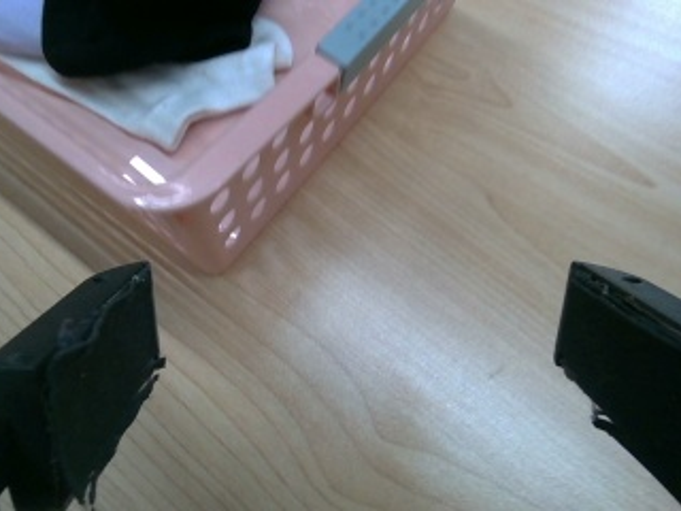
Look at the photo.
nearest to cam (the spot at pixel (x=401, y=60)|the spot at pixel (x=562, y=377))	The spot at pixel (x=562, y=377)
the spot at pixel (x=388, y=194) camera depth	20.7 centimetres
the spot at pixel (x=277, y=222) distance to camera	20.0 centimetres
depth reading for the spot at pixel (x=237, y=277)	19.1 centimetres
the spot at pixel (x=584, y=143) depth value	22.0 centimetres
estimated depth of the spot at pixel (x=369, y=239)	19.9 centimetres
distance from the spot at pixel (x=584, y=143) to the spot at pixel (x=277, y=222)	14.6 centimetres
